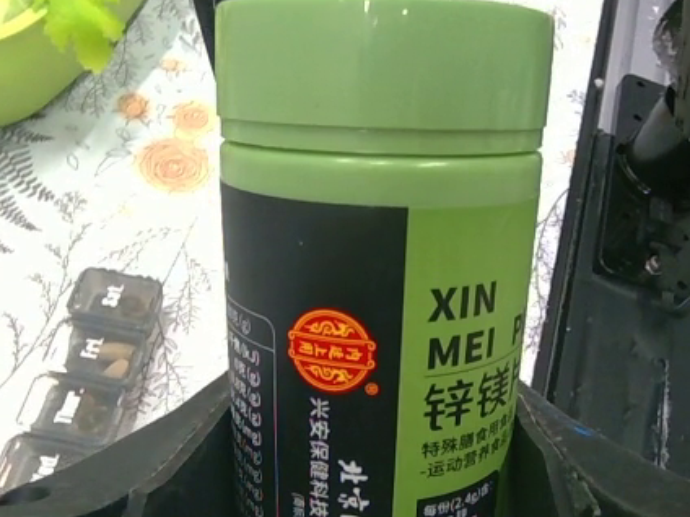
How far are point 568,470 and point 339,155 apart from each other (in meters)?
0.051

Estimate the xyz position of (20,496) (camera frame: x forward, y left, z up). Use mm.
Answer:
(73, 37, -28)

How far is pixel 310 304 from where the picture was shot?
0.084m

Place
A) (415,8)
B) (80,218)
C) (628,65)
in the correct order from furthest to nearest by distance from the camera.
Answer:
(628,65) > (80,218) > (415,8)

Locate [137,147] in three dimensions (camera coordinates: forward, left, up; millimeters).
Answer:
(392, 123, 66)

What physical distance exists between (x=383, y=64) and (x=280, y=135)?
1.6 cm

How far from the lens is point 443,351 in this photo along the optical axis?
84 millimetres

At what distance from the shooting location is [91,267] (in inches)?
13.48

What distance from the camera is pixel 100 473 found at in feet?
0.271

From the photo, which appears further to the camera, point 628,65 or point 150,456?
point 628,65

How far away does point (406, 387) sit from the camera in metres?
0.085

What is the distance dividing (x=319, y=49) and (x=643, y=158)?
0.394 metres

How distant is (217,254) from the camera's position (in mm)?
357

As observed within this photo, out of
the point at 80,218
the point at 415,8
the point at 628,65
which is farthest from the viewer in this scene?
the point at 628,65

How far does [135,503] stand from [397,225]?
0.147 ft

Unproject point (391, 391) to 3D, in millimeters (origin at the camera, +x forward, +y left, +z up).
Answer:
(85, -6, -18)

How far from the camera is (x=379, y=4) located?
0.073 meters

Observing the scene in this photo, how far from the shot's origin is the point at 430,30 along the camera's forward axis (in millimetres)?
74

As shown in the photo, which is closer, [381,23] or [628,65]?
[381,23]

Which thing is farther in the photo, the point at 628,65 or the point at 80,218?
the point at 628,65

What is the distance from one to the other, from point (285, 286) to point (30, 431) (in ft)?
0.761

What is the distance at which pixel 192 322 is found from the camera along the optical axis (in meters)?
0.332

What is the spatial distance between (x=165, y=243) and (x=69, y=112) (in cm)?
11.3
